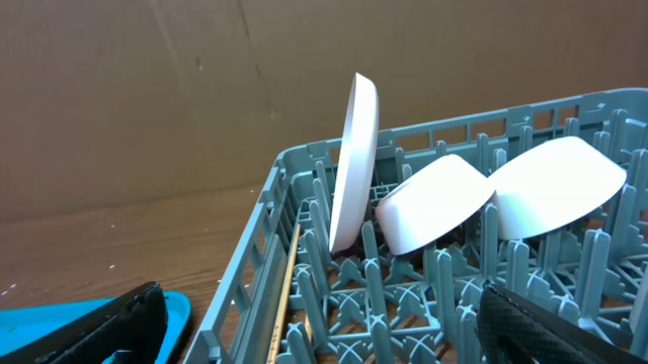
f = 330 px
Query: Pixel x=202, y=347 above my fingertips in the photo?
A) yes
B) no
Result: B) no
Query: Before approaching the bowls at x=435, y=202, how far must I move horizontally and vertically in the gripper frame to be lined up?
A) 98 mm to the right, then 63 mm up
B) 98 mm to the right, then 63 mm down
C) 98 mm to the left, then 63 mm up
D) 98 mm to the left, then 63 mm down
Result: B) 98 mm to the right, then 63 mm down
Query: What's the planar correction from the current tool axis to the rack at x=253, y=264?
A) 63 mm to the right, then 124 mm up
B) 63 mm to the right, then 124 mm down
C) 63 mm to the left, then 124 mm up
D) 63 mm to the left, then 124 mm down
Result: D) 63 mm to the left, then 124 mm down
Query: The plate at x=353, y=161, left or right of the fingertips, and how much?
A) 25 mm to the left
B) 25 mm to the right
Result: B) 25 mm to the right
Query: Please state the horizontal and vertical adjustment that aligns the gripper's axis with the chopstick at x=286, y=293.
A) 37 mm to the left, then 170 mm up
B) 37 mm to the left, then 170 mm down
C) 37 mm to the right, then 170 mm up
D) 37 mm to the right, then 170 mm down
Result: B) 37 mm to the left, then 170 mm down
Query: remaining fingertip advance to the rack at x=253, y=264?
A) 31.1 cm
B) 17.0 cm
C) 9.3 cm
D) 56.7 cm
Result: B) 17.0 cm
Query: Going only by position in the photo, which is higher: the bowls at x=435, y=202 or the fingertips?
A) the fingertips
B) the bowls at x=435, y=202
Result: B) the bowls at x=435, y=202
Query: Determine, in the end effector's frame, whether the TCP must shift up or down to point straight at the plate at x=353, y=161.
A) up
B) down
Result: B) down
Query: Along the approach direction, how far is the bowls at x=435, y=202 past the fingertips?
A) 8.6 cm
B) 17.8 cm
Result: B) 17.8 cm
